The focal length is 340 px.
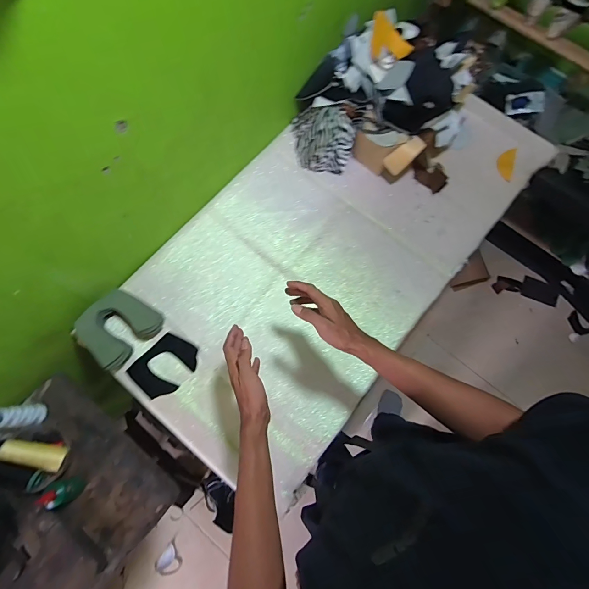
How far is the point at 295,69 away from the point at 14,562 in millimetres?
1184

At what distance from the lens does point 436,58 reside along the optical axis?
0.829 meters

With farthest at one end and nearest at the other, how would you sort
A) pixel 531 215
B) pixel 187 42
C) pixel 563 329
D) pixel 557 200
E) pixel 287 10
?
pixel 563 329 → pixel 531 215 → pixel 557 200 → pixel 287 10 → pixel 187 42

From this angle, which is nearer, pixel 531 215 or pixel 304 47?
pixel 304 47

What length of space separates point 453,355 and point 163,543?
4.572 feet

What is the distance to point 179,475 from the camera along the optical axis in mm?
1336

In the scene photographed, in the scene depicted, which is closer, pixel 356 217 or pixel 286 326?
pixel 286 326

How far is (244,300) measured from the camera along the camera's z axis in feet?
2.730

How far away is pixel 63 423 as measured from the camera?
737 mm

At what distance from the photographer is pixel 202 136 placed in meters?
0.717

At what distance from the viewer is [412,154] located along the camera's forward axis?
0.840 meters

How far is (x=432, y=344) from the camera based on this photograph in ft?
5.106

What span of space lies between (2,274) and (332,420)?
0.674 metres

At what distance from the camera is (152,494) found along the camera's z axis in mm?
703

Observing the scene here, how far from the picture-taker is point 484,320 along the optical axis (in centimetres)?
157.0

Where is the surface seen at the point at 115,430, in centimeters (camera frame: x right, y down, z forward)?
(-39.2, 29.8, 74.9)

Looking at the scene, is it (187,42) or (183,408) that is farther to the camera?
(183,408)

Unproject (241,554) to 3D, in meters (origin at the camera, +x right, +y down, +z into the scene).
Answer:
(-0.064, 0.313, 0.411)

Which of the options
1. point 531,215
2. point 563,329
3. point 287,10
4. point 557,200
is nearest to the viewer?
point 287,10

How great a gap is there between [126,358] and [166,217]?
0.330 meters

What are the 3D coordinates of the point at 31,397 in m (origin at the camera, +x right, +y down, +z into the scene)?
(-0.581, 0.227, 0.754)

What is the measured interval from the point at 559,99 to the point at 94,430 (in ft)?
5.302

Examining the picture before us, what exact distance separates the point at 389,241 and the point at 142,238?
0.606 meters
